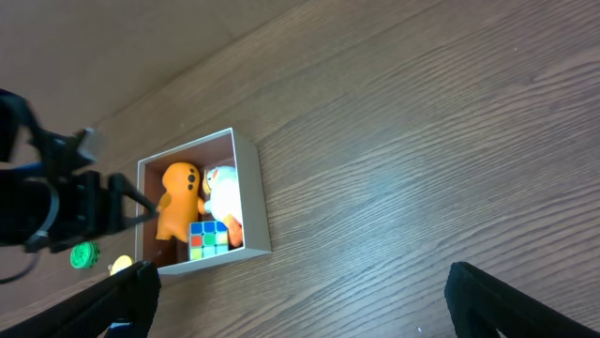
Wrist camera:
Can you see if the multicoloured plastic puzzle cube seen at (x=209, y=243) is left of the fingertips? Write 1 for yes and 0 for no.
1
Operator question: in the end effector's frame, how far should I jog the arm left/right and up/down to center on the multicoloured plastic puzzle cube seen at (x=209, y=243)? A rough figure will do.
left: 0.14 metres; down: 0.23 metres
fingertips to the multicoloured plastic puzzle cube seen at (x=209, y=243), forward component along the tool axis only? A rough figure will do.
0.31 metres
